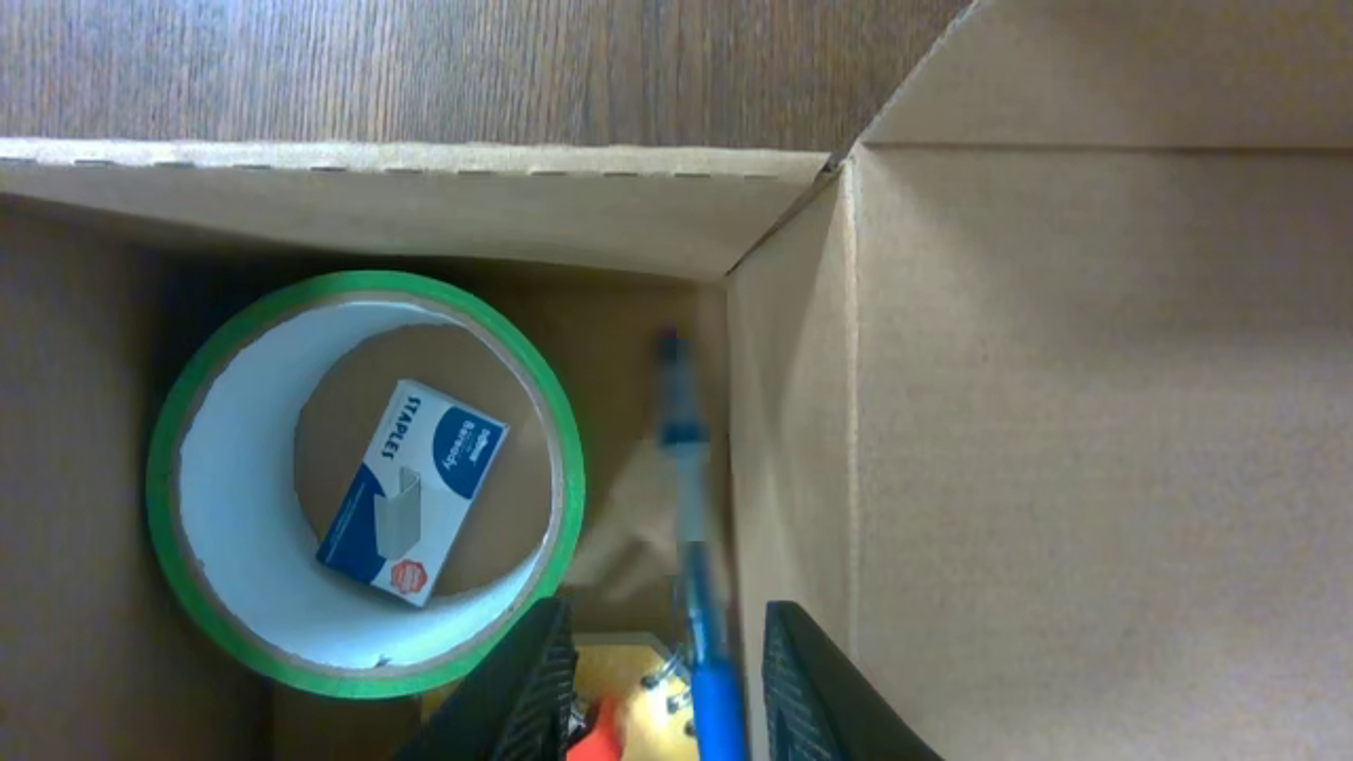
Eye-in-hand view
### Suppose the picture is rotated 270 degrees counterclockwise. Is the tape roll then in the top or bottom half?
Top

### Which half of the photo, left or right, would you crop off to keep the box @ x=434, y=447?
Right

